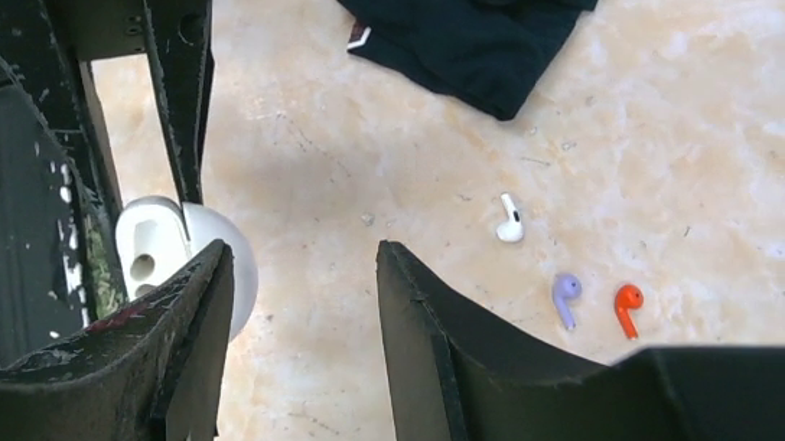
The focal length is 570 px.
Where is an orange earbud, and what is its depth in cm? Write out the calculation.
Pixel: (629, 299)
Endpoints: (629, 284), (629, 337)
Size in pixels = 337 − 284 = 53 px
True size ≈ 3.2 cm
Depth = focal length × true size / size in pixels = 570 × 3.2 / 53 = 34.4 cm
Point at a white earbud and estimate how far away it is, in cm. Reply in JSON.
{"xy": [511, 231], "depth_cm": 36.2}
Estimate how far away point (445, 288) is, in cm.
10.8
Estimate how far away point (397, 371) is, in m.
0.115
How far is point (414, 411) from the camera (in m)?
0.097
